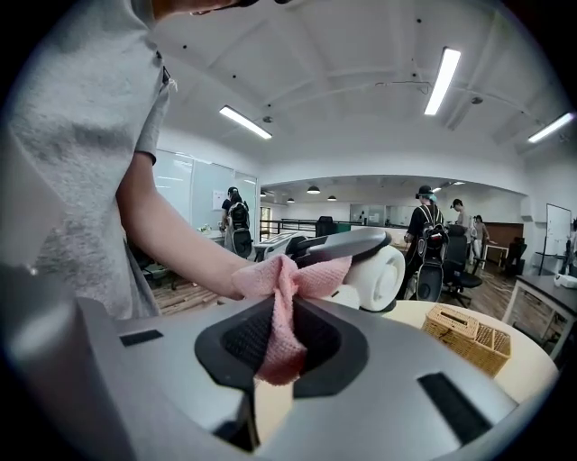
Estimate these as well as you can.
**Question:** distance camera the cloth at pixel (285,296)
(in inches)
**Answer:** 4

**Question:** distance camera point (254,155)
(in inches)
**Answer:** 158

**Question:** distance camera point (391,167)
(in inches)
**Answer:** 100

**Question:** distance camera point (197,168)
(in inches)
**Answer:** 104

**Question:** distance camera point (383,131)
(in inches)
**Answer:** 95

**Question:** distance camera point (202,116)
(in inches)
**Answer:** 87

